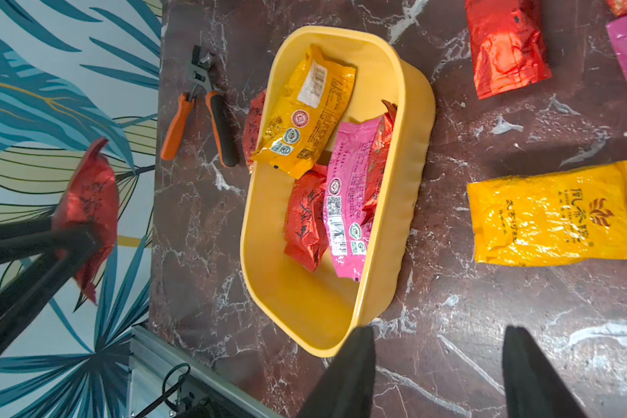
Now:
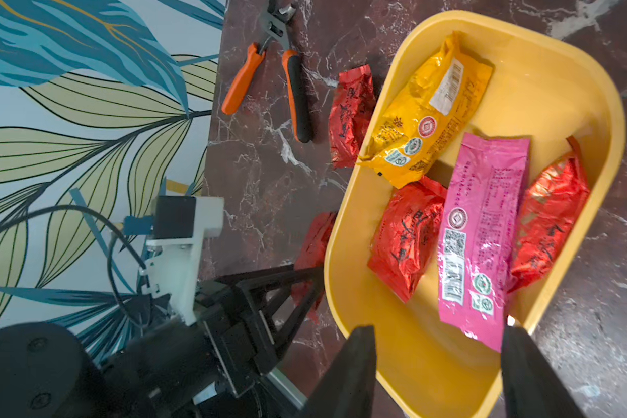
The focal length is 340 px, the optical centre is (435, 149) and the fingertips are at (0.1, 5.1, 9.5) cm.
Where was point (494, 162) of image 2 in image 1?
[362, 139]
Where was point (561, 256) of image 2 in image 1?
[383, 182]
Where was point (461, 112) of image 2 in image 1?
[332, 105]
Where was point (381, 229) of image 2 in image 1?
[288, 216]
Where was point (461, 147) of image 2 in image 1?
[339, 133]
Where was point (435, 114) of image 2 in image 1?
[305, 108]
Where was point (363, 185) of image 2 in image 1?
[263, 179]
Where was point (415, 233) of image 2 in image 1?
[310, 210]
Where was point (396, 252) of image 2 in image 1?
[299, 230]
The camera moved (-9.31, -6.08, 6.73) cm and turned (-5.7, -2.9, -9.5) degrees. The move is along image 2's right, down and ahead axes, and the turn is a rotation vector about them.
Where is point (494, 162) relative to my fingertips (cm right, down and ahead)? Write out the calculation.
In image 1: (362, 139)
Lens distortion: small
With the camera's turn undone = (362, 139) rotated by (5.7, 2.9, 9.5) degrees = (385, 95)
Shift in x = 385 - 494 = -109 px
Pixels from centre = 385 - 435 = -50 px
Depth = (focal length · move right - pixels from centre · move ahead) / shift = (340 · (-9.31) - (-50) · 6.73) / (-109) = (-3165.4 - (-336.5)) / (-109) = -2828.9 / (-109) = 26.0 cm
Right of the camera = (x - centre x) · depth / focal length = (494 - 435) · 26.0 / 340 = 4.5 cm
Down from the camera = (y - centre y) · depth / focal length = (162 - 149) · 26.0 / 340 = 1.0 cm
From the fingertips = (right, down, depth) - fingertips = (4.5, 1.0, 26.0) - (0.1, 5.1, 9.5) = (4.4, -4.1, 16.5) cm
Between the fingers? no
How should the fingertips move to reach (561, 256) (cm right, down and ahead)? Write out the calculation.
In image 1: (383, 182)
Lens distortion: small
With the camera's turn undone = (383, 182) rotated by (5.7, 2.9, 9.5) degrees = (399, 141)
Shift in x = 399 - 561 = -162 px
Pixels from centre = 399 - 435 = -36 px
Depth = (focal length · move right - pixels from centre · move ahead) / shift = (340 · (-9.31) - (-36) · 6.73) / (-162) = (-3165.4 - (-242.28)) / (-162) = -2923.12 / (-162) = 18.0 cm
Right of the camera ≈ 6.7 cm
Down from the camera ≈ 5.3 cm
From the fingertips = (right, down, depth) - fingertips = (6.7, 5.3, 18.0) - (0.1, 5.1, 9.5) = (6.6, 0.2, 8.5) cm
Between the fingers? no
